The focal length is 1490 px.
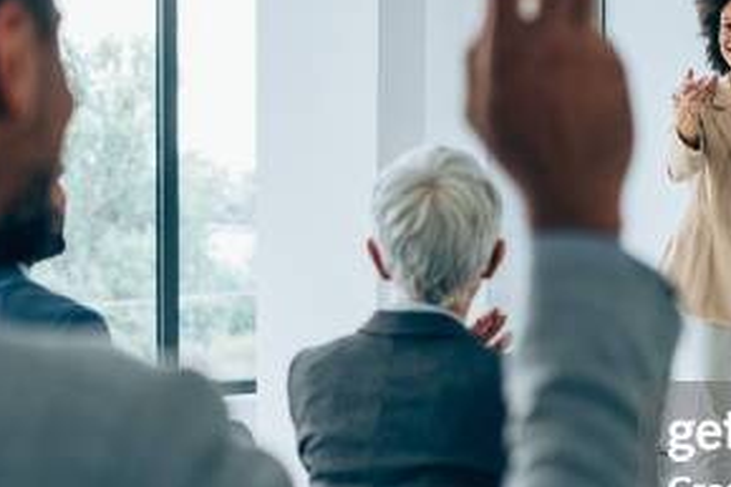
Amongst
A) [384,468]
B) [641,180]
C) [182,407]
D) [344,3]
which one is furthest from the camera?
[641,180]

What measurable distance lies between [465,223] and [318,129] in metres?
2.07

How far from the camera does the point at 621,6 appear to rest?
5.64m

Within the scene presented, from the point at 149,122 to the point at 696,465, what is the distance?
9.28ft

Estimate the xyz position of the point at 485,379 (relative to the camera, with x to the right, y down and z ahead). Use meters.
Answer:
(0.14, 0.16, 1.78)

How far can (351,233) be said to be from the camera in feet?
13.2

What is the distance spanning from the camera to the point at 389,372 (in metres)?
1.80

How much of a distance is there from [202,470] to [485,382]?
1332 mm

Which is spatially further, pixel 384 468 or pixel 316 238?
pixel 316 238

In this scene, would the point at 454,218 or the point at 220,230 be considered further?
the point at 220,230

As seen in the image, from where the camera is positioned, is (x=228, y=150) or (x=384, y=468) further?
(x=228, y=150)

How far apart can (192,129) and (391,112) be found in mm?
2237

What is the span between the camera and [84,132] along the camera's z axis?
580 centimetres

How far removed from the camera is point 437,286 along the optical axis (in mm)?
2010

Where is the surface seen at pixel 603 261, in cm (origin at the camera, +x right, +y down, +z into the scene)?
(8, 1, 53)

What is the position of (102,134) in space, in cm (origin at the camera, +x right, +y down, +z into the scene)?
(-101, -41, 584)

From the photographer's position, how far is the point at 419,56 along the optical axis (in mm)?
4038

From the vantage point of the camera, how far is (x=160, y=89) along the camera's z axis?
5.94 meters

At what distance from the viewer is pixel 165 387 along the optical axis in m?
0.47

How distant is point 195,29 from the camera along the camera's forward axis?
6.00 meters

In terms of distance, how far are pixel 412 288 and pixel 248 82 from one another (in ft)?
14.0

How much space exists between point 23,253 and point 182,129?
4101 millimetres

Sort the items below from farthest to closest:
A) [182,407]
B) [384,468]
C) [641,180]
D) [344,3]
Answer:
[641,180]
[344,3]
[384,468]
[182,407]
